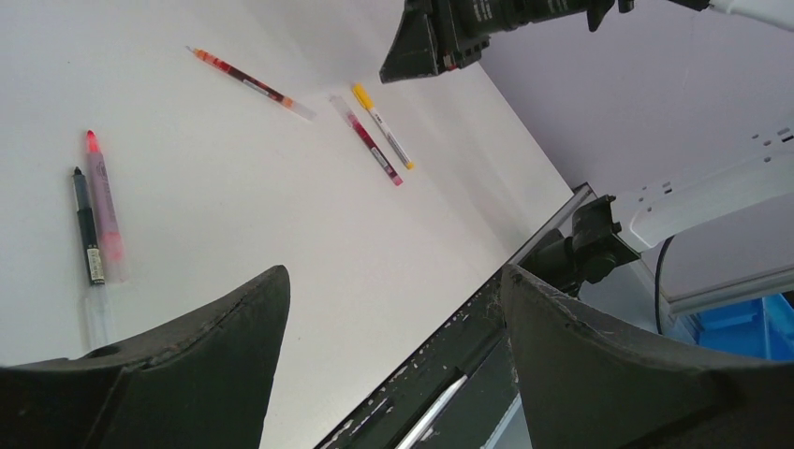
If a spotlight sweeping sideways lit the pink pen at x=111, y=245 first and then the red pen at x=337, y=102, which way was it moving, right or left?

right

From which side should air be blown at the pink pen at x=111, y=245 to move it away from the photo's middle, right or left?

right

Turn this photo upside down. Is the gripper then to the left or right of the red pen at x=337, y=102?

left

